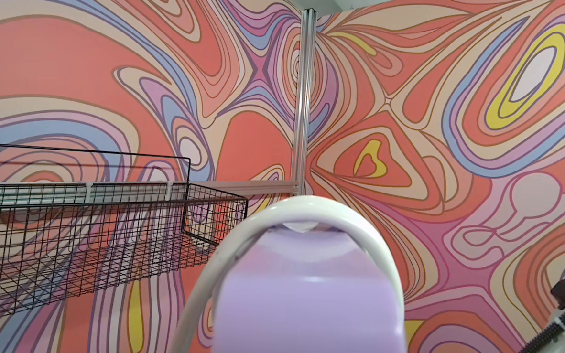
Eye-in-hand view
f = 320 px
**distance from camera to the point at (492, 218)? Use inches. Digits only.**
27.2

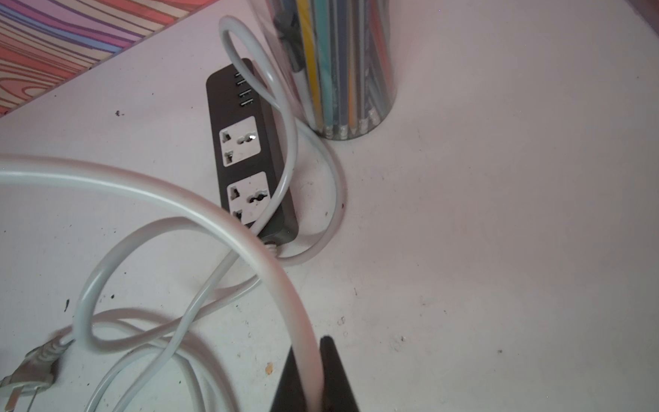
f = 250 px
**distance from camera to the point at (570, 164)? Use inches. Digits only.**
7.1

